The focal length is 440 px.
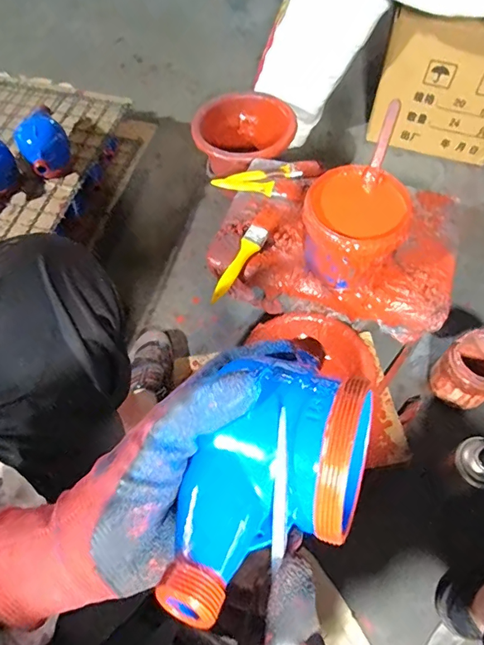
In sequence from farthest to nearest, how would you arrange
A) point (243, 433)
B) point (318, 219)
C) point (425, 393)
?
point (425, 393) → point (318, 219) → point (243, 433)

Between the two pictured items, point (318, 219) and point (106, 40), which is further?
point (106, 40)

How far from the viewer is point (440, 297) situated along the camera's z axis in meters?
0.672

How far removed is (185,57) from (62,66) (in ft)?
1.199

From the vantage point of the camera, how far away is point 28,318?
36.9 centimetres

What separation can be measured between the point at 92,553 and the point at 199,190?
3.034 feet

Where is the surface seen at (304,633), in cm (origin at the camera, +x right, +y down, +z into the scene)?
(2.3, 11.4, 16.1)

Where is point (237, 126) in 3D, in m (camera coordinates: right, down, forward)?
(-0.011, -0.448, 1.009)

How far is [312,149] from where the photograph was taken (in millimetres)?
1152

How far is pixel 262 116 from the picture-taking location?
987 millimetres

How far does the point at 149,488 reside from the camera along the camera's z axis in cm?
19.6

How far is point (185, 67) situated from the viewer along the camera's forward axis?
1386 millimetres

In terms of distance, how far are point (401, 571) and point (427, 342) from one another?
398 mm

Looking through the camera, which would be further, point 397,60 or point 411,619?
point 397,60

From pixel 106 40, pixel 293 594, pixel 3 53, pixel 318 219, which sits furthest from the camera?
pixel 3 53

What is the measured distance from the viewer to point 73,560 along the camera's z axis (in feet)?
0.652

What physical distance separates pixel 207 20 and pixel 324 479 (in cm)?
151.1

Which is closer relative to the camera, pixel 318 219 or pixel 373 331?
pixel 318 219

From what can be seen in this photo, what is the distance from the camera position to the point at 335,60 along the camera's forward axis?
2.946 ft

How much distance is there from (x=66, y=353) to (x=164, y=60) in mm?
1289

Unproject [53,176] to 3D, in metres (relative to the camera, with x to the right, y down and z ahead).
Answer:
(-0.337, -0.262, 0.793)

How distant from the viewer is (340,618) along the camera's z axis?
0.618 m

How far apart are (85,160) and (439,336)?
744 millimetres
